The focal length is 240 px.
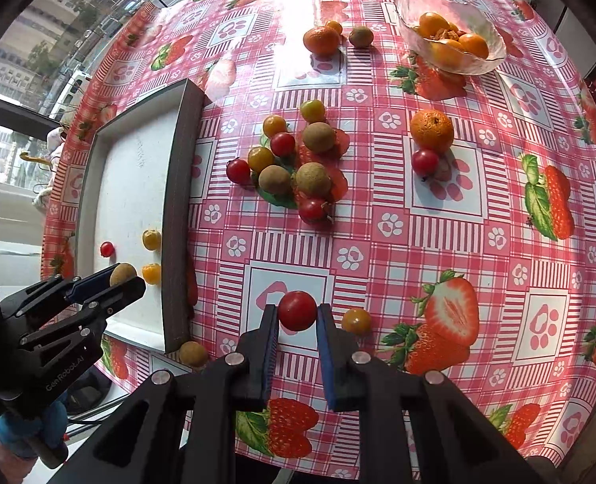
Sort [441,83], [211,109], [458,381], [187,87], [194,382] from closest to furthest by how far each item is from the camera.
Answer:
[194,382] → [458,381] → [441,83] → [187,87] → [211,109]

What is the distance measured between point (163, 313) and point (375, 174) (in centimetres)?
21.1

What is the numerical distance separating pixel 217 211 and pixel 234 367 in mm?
170

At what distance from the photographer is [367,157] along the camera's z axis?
0.18 m

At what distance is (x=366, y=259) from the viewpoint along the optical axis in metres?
0.18

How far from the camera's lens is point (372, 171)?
181mm

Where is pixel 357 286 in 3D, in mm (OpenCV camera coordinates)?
(45, 33, 177)

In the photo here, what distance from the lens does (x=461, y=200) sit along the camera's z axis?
0.16m

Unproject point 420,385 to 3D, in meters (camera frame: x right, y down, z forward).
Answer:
(0.040, 0.046, 0.062)

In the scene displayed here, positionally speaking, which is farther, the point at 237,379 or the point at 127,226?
the point at 127,226

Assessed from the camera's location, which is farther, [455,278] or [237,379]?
[455,278]

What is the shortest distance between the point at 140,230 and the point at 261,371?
0.788 ft

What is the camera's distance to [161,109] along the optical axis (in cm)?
24.3

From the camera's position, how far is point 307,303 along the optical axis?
0.380 ft

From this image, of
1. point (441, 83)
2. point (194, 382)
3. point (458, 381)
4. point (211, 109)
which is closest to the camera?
point (194, 382)

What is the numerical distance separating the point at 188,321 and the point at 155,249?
80mm

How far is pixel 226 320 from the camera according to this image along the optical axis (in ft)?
0.67

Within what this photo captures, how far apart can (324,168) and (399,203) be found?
2.47 inches

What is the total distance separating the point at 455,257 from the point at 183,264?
0.777ft

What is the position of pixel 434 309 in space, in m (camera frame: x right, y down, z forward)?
(0.104, 0.050, 0.160)

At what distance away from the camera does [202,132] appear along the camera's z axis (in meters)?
0.23

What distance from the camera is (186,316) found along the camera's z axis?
212mm

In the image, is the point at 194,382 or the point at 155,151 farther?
the point at 155,151
